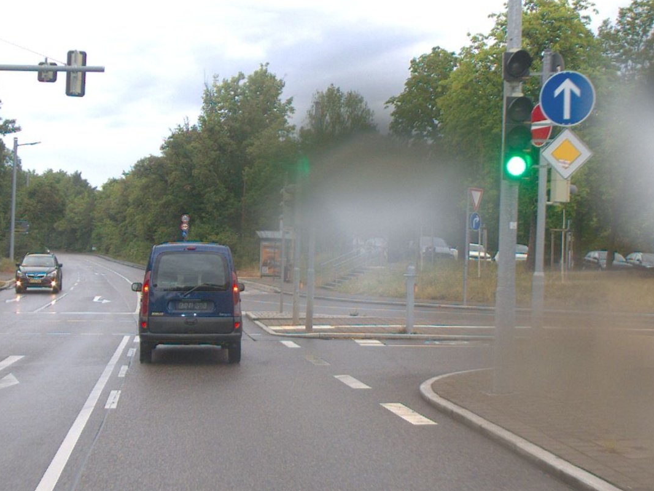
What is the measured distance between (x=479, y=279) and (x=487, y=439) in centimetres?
2848

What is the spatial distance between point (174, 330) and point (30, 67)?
35.1ft

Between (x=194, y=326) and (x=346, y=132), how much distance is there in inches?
2626

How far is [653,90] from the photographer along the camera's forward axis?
34714 millimetres

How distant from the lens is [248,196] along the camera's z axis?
7410 cm

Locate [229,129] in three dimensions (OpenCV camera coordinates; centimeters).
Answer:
(-776, -882, 7887)

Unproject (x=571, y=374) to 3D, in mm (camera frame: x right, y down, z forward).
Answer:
(3146, 1587, 13005)

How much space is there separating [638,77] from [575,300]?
7.88m

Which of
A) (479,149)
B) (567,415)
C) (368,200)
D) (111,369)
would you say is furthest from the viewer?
(368,200)

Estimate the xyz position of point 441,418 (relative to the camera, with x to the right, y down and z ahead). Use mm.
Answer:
(1142, 1654, 9995)

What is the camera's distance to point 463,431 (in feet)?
30.2

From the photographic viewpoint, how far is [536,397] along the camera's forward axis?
10738 mm

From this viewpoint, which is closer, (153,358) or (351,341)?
(153,358)

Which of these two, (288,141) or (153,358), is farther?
(288,141)

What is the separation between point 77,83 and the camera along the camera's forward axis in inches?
906

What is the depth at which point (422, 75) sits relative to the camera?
49.9 metres

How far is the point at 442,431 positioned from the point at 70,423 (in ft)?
11.7

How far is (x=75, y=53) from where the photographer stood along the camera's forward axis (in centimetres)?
2313

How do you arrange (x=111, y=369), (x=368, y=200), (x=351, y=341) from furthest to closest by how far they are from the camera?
(x=368, y=200) → (x=351, y=341) → (x=111, y=369)

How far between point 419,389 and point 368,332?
28.2ft

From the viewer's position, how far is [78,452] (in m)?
7.98

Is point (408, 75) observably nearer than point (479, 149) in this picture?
No

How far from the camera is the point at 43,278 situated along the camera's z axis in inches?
1614
